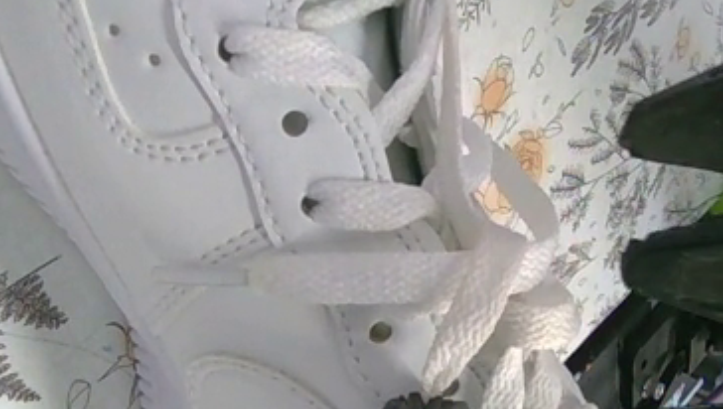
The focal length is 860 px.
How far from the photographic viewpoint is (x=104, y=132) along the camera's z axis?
13.9cm

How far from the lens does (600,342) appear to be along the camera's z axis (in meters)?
0.405

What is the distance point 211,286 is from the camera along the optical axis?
5.83 inches

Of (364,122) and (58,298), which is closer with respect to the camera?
(364,122)

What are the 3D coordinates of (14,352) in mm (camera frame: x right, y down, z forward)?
(-77, 34, 196)

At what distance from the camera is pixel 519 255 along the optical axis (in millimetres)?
136

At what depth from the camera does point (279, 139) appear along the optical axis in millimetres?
136

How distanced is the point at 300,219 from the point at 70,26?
0.044 m

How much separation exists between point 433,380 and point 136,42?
68mm

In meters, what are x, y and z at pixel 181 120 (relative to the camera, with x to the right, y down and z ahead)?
(-0.027, -0.012, 0.135)

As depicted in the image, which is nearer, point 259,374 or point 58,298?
point 259,374

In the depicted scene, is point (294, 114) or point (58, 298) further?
point (58, 298)

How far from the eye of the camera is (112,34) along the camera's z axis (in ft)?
0.435

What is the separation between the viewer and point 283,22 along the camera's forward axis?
131mm

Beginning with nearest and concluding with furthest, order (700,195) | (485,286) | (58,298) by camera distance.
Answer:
(485,286), (58,298), (700,195)

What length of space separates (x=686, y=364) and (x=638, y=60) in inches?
8.17

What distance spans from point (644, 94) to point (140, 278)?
27.6 cm

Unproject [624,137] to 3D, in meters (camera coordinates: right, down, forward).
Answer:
(0.057, -0.014, 0.183)

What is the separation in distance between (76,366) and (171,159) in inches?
3.61

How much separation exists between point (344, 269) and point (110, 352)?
100mm

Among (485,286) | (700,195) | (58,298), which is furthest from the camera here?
(700,195)

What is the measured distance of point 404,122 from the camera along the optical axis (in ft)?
0.487

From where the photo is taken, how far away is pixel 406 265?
135 mm
